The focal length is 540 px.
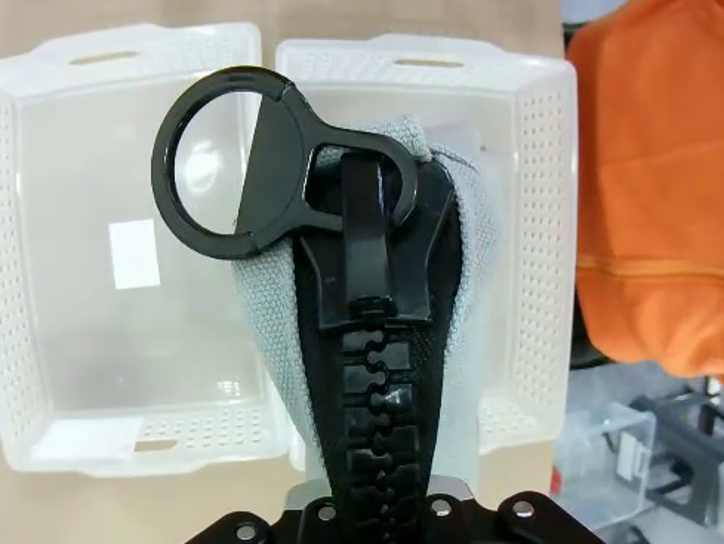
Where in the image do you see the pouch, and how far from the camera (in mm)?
[268, 322], 107 mm

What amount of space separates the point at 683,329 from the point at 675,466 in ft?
4.295

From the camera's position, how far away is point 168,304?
1.296ft

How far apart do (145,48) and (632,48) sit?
38.1 cm

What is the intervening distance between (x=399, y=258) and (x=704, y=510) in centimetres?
168.7

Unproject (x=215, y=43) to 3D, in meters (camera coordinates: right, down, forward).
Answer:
(-0.097, -0.151, 0.326)

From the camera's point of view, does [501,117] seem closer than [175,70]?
No

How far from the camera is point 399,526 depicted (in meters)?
0.097

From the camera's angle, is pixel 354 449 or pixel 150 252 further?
pixel 150 252

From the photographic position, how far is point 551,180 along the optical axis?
393 millimetres

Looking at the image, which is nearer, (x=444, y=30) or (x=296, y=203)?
(x=296, y=203)

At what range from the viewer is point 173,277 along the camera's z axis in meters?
0.393

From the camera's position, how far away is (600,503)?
153.7cm

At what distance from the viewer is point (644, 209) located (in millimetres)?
402

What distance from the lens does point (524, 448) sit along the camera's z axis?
47.7cm

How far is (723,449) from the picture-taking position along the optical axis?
122.6 cm

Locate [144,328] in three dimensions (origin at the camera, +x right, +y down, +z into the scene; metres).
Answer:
(-0.169, 0.042, 0.394)

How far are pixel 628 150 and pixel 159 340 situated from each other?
0.411m
